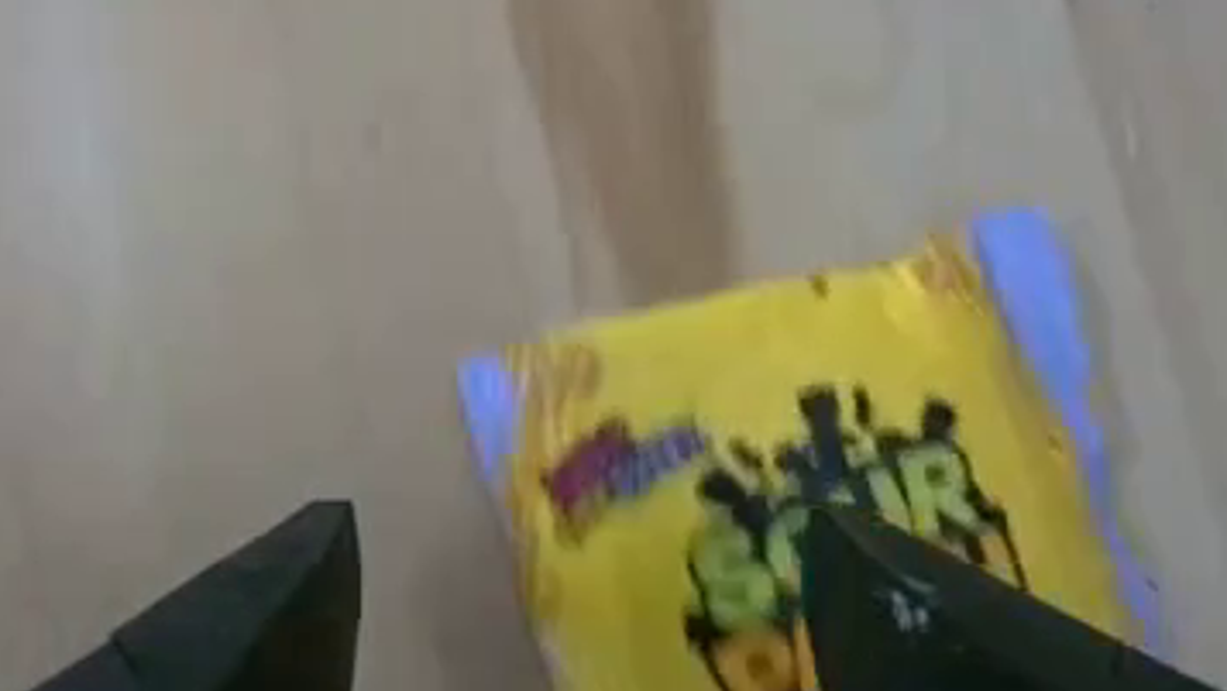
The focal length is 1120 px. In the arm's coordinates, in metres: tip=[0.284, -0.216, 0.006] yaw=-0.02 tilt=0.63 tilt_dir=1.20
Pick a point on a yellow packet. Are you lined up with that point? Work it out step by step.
Yellow packet: pixel (733, 469)
Where the gripper would land, going straight down: (557, 569)
Offset right in the picture ≈ 0.020 m
Offset up in the picture ≈ 0.010 m
Picture right, in the arm's axes = (cos(yaw), sin(yaw)) = (cos(-0.02), sin(-0.02)) = (1.000, -0.020)
Picture up, in the arm's axes = (-sin(yaw), cos(yaw)) = (0.020, 1.000)
Move = offset right × picture right + offset up × picture up = 0.020 × (1.000, -0.020) + 0.010 × (0.020, 1.000) = (0.020, 0.010) m
Goal = tip + move = (0.284, -0.216) + (0.020, 0.010) = (0.304, -0.206) m
Length of the move = √(0.020² + 0.010²) = 0.022 m
Lined up (within 0.02 m)? 0.022 ≥ 0.02, so no
